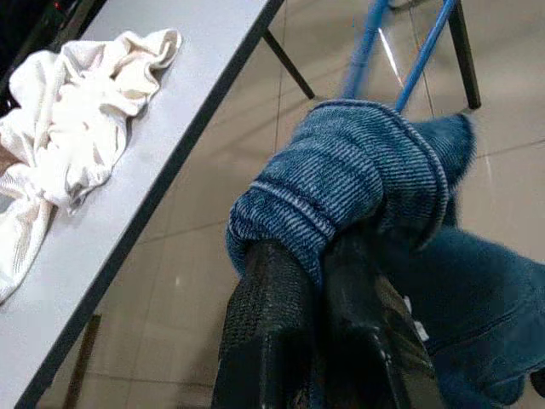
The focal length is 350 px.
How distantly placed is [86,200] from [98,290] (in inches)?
4.76

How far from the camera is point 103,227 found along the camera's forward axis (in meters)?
0.334

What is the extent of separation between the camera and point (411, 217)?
9.3 centimetres

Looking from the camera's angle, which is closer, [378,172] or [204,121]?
[378,172]

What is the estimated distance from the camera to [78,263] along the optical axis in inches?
13.06

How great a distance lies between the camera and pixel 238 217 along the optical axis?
0.276 feet

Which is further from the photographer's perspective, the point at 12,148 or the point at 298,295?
the point at 12,148

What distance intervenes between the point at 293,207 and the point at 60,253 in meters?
0.370

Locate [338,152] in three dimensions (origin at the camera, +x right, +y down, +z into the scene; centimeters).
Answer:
(1.5, -1.3, 8.2)

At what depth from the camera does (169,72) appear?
406mm

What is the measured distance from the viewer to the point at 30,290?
0.366m

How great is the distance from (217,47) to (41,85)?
28.7 centimetres

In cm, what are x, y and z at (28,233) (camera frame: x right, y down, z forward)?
(-29.0, 2.8, 40.5)

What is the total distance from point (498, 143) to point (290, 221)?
95.3 cm

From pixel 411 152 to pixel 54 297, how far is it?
14.17 inches

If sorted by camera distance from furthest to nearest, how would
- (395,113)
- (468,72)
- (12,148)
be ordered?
(468,72) > (12,148) > (395,113)

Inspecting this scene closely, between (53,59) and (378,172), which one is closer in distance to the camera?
(378,172)

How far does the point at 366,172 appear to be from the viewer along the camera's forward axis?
0.079 m

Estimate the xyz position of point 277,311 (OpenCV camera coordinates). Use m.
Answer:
(0.001, 0.018, 0.060)

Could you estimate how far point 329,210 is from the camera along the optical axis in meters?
0.075

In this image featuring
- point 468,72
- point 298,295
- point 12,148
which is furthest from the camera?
point 468,72

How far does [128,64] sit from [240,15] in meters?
0.174

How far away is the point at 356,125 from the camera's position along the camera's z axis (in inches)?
3.49
